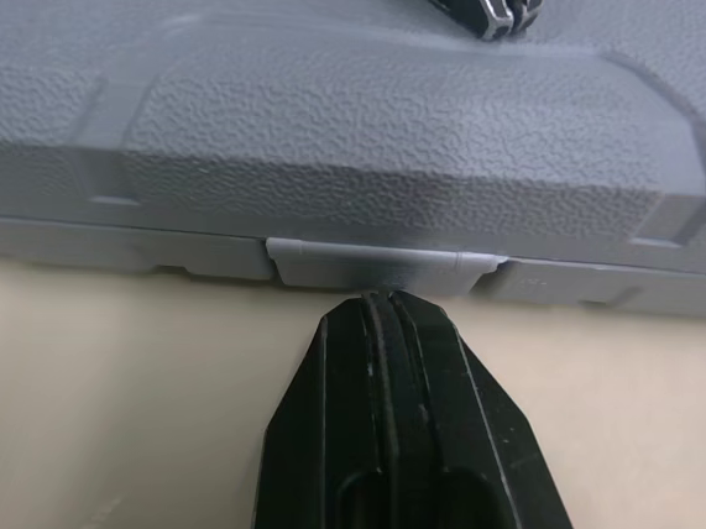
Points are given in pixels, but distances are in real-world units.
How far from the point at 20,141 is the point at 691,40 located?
10.6 centimetres

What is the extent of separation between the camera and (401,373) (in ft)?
0.21

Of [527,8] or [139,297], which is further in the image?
[139,297]

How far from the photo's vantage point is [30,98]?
2.66 inches

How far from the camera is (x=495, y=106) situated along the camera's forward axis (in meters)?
0.07

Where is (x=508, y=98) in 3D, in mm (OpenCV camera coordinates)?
(23, -25, 72)

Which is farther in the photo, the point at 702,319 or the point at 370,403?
the point at 702,319

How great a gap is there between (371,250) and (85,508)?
6.8 cm

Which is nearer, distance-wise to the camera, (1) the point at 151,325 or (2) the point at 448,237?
(2) the point at 448,237

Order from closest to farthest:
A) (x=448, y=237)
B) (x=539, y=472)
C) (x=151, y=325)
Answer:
(x=539, y=472) → (x=448, y=237) → (x=151, y=325)

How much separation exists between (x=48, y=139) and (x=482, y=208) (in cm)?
6.1

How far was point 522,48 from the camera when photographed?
0.08 metres

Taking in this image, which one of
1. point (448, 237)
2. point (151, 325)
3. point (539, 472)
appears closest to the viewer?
point (539, 472)

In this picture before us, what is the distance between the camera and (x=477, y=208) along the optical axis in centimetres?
7.0

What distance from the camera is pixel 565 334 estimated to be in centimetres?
10.4

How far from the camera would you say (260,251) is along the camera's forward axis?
0.08 metres

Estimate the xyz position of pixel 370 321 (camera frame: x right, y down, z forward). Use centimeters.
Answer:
(0.2, 0.8, 6.8)

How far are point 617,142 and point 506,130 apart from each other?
0.62 inches

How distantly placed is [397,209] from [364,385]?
0.084 ft

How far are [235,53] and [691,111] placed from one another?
0.228ft

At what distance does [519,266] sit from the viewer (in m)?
0.08

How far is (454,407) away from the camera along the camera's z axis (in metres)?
0.06

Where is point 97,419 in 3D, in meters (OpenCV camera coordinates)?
(-0.049, 0.030, 0.092)
